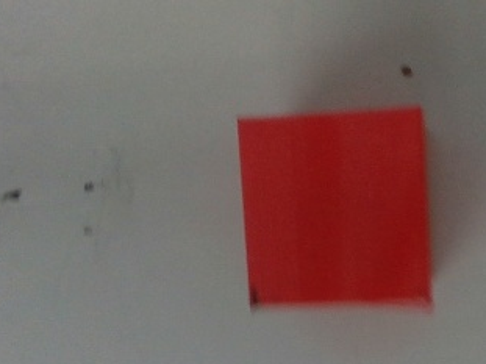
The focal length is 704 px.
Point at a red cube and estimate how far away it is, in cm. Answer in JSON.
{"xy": [334, 208], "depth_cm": 18.4}
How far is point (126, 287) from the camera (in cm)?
25.2
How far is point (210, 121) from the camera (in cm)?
24.4
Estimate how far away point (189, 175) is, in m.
0.25
